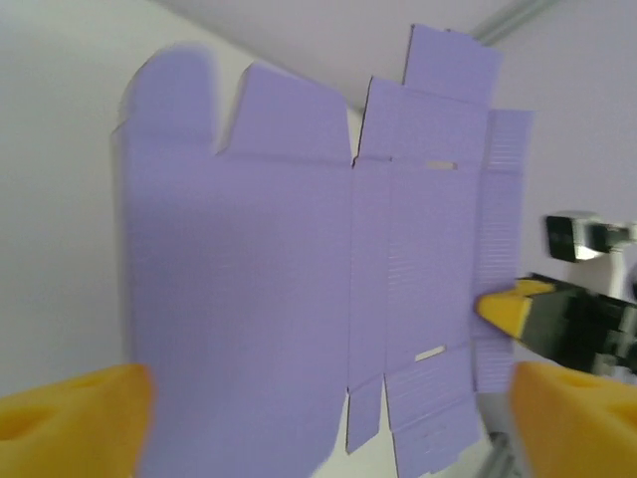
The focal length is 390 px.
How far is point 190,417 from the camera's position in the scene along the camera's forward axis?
16.8 cm

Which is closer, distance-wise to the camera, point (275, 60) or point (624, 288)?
point (624, 288)

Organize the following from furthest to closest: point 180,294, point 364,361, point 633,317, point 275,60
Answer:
1. point 275,60
2. point 633,317
3. point 364,361
4. point 180,294

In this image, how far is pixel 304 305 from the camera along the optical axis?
0.678 ft

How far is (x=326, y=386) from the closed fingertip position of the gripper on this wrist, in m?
0.141

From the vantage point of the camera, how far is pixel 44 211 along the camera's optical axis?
27.7cm

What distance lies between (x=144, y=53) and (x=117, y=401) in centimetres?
43.6

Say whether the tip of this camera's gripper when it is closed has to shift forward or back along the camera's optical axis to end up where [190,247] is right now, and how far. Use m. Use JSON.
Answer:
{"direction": "forward", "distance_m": 0.069}

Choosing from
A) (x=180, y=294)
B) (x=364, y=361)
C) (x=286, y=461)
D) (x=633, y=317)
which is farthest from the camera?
(x=633, y=317)

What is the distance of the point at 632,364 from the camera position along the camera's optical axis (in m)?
0.289

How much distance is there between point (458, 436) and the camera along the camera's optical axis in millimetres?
303

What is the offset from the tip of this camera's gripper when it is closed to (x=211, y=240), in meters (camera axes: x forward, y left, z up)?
(0.074, 0.046, 0.034)

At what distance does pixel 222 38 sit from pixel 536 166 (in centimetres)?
57.8

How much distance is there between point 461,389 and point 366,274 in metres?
0.144

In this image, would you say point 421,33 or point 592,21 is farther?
point 592,21

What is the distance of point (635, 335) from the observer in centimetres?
28.6

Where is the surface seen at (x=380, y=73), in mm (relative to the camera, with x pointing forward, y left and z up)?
(770, -130, 328)

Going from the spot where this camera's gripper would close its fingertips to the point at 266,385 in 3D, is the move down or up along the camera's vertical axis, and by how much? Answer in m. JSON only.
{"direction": "down", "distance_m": 0.039}

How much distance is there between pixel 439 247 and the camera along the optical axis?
0.277m

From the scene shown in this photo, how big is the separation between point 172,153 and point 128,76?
30.1cm

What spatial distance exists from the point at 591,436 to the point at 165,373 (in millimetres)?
145

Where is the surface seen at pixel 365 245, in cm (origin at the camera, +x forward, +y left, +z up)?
(23.7, -3.1, -0.4)

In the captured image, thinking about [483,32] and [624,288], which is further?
[483,32]

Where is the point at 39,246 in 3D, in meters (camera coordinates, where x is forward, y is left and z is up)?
(0.265, 0.189, -0.005)

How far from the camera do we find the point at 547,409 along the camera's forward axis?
0.259 ft

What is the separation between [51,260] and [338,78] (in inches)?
24.62

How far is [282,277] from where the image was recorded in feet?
0.637
